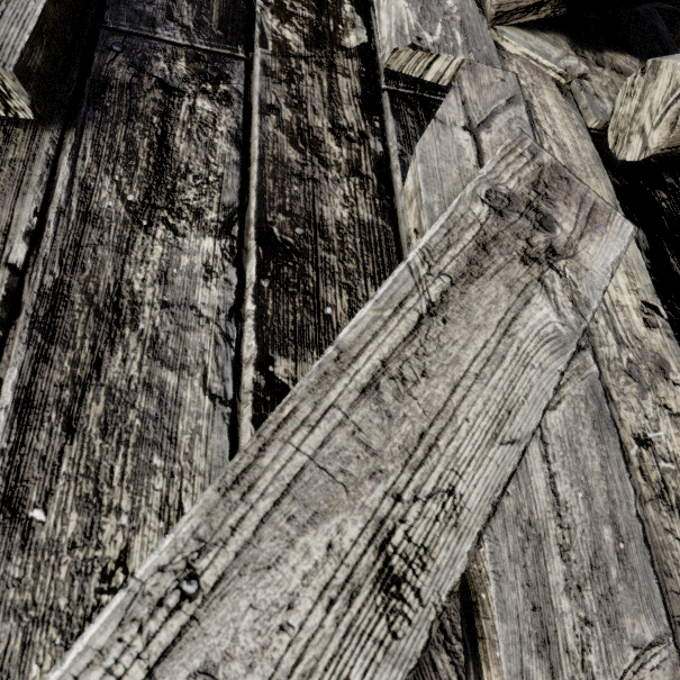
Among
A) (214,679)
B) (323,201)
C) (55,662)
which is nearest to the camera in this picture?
(214,679)

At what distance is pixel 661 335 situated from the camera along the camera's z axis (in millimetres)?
1536

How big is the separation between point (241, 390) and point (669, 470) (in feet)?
4.88

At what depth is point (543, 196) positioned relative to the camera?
124 cm

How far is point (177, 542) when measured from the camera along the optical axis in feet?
2.31

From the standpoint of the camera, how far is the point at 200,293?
109 centimetres

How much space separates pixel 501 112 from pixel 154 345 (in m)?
1.63

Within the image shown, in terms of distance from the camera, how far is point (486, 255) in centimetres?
110

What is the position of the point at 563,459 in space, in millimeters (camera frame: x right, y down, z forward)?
(675, 361, 1104)

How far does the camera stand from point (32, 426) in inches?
34.0

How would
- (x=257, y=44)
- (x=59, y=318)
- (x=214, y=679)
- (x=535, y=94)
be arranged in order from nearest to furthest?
(x=214, y=679) < (x=59, y=318) < (x=257, y=44) < (x=535, y=94)

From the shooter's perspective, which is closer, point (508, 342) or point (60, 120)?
point (508, 342)

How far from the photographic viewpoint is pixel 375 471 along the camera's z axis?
32.9 inches

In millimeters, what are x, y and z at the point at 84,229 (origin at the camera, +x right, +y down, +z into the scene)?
(-772, -333, 1070)

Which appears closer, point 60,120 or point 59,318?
point 59,318

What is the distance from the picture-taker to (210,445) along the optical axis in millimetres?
953

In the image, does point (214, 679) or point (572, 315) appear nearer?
point (214, 679)

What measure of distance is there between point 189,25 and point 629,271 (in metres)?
2.18

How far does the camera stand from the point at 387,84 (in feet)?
5.58

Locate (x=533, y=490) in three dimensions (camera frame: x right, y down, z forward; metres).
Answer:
(0.55, 0.43, 1.05)

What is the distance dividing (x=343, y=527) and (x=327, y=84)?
5.71 feet

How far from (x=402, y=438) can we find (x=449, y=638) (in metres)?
0.49

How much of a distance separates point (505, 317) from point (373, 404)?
48 centimetres
